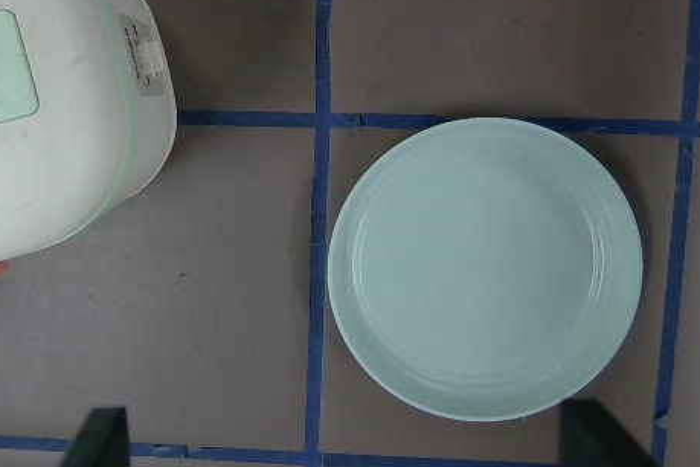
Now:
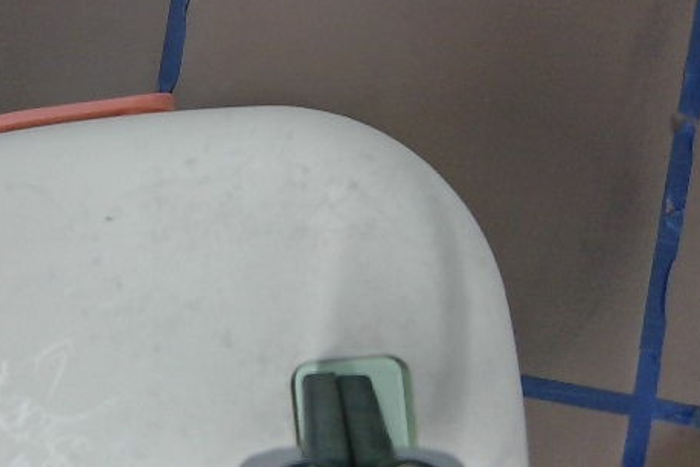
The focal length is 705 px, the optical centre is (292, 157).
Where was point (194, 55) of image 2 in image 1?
out of view
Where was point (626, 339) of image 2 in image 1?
[305, 75]
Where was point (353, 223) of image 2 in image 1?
out of view
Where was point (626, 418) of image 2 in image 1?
[312, 130]
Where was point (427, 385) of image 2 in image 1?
[26, 22]
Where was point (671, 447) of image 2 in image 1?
[345, 144]
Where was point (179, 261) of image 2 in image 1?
out of view
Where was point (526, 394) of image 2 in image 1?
[245, 124]
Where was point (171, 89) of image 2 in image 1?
out of view
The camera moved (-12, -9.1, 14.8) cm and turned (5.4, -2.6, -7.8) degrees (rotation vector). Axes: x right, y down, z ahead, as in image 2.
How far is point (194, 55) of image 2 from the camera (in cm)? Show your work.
Same point in image 1: out of view, so can't triangulate
Depth by eye ≈ 34.8 cm
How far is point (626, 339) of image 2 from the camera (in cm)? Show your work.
Same point in image 1: (305, 75)
Lens distortion: small
Without the rotation = (305, 75) rotated by (-5.4, 2.6, 7.8) degrees = (343, 146)
Parallax in x = 343 − 626 = -283 px
Pixels from centre = 343 − 292 = 51 px
Depth = (focal length × move right − pixels from centre × move ahead) / parallax = (705 × (-12) − 51 × 14.8) / (-283) = (-8460 − 754.8) / (-283) = -9214.8 / (-283) = 32.6 cm
